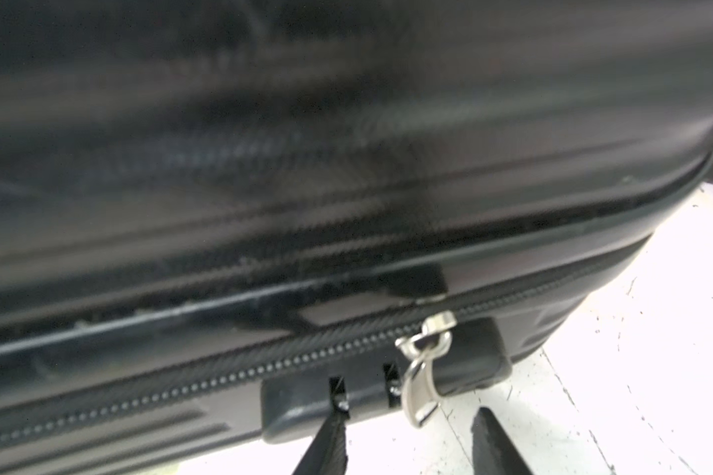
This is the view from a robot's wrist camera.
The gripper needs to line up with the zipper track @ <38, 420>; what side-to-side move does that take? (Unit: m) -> 0.086 m left
